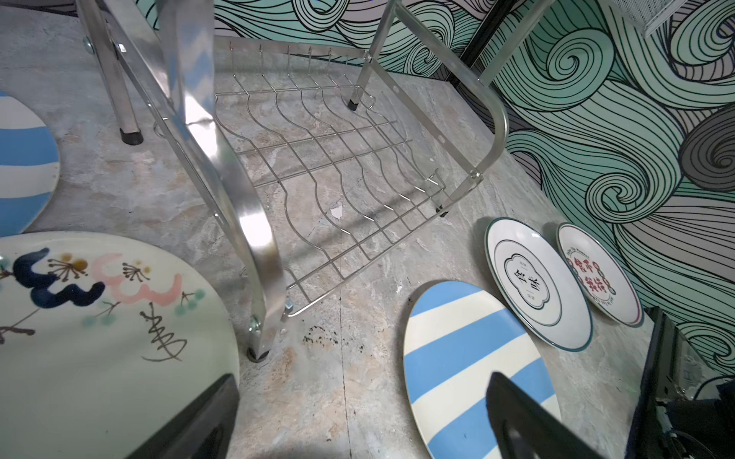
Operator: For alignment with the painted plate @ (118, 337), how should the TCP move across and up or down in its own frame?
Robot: It's 158 mm left and 43 mm down in the gripper's frame.
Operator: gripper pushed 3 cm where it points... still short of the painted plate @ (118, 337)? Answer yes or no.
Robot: yes
